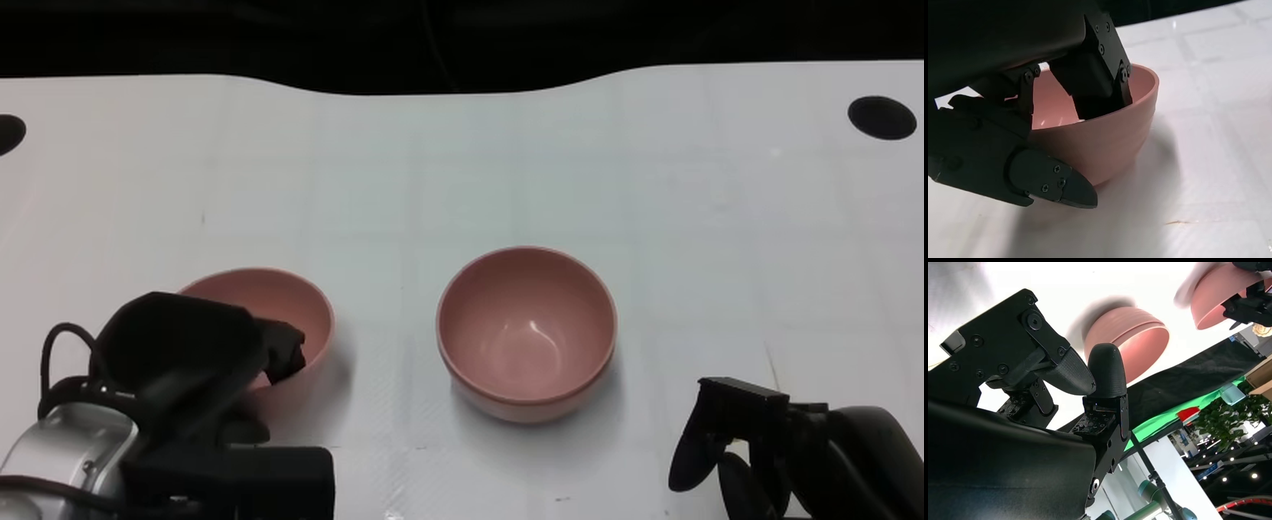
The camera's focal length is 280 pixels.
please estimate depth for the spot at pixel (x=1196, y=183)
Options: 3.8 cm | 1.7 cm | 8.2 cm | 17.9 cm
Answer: 17.9 cm
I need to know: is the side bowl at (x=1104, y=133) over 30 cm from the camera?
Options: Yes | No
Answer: No
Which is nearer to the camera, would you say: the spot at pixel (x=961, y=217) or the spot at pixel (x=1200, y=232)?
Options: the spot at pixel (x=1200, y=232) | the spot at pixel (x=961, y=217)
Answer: the spot at pixel (x=1200, y=232)
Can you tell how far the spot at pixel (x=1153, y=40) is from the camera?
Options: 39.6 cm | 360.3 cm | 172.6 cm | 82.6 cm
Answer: 39.6 cm
